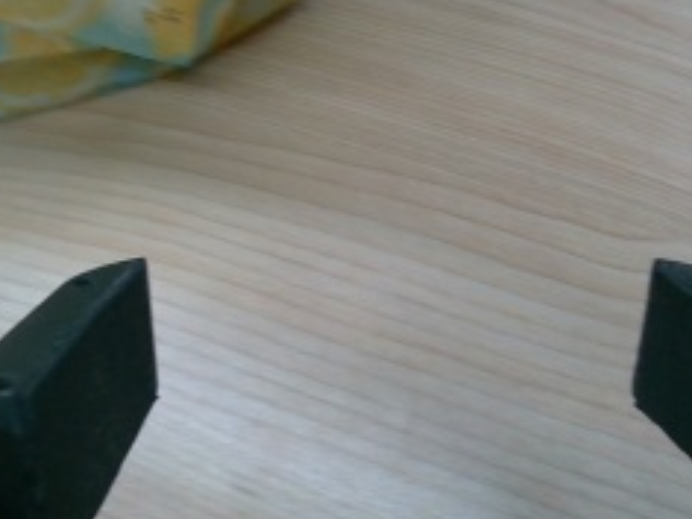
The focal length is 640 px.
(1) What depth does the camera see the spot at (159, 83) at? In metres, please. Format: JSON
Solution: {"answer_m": 0.203}
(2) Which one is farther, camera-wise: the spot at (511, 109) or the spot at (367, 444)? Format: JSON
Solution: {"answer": "spot at (511, 109)"}
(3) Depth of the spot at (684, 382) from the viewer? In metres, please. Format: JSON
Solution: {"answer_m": 0.086}
